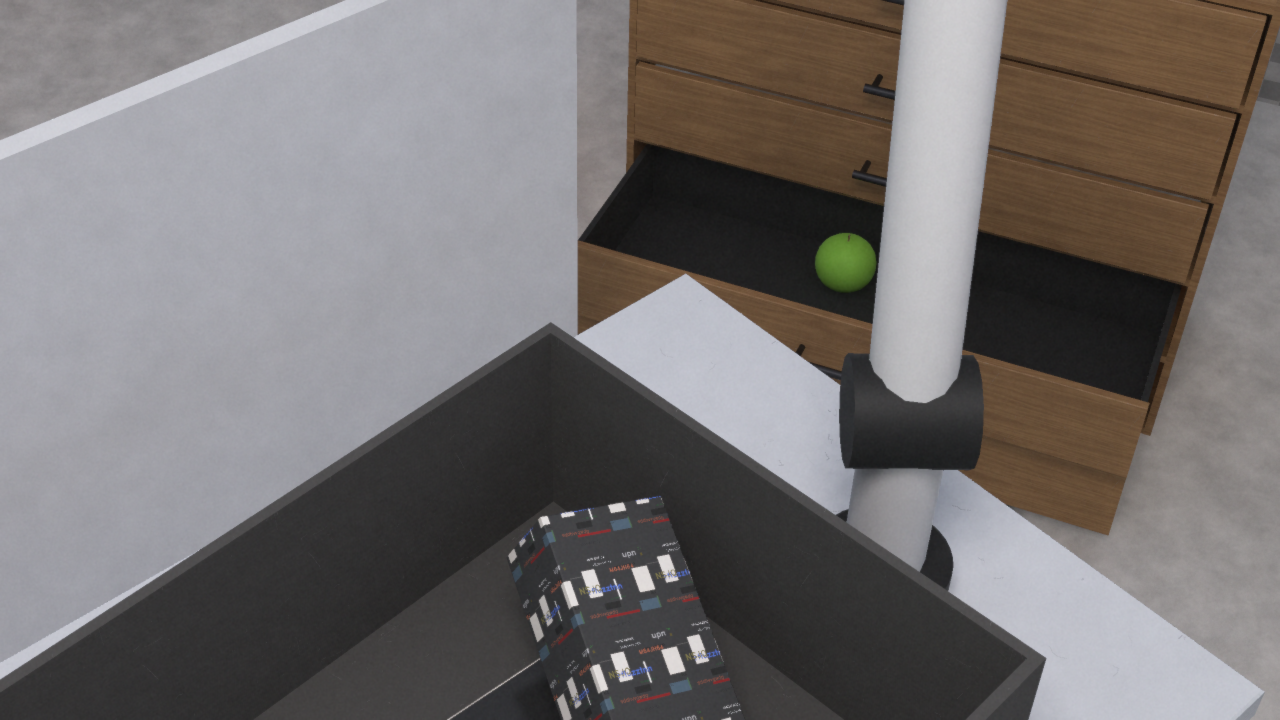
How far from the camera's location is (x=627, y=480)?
46.79 inches

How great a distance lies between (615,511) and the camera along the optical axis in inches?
43.49

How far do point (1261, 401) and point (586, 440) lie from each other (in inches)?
56.50

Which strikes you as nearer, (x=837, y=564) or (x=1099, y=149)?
(x=837, y=564)

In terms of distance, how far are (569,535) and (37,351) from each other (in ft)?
1.443

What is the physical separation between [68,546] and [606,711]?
1.816 feet

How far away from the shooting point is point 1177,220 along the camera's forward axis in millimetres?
2049

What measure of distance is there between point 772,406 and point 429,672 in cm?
36.0

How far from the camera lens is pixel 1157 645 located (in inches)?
47.11

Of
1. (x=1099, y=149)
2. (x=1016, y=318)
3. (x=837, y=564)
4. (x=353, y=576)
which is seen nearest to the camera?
(x=837, y=564)

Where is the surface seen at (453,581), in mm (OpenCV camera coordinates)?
(-131, 156, 1221)

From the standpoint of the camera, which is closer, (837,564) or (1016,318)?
(837,564)

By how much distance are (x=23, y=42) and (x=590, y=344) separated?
1876 millimetres

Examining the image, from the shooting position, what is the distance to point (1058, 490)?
2.124 metres

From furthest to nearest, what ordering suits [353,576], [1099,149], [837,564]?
[1099,149], [353,576], [837,564]

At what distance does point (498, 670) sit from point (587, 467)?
0.155m

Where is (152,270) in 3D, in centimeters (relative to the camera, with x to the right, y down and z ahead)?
(-36.0, -6.6, 128.3)

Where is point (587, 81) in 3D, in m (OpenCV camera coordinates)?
(-0.087, -0.460, 2.865)

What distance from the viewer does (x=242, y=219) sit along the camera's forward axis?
1.316 m

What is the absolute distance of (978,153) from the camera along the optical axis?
1.004 m

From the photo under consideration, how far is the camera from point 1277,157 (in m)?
2.751

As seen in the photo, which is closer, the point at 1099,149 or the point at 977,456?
the point at 977,456

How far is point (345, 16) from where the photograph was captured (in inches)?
50.45
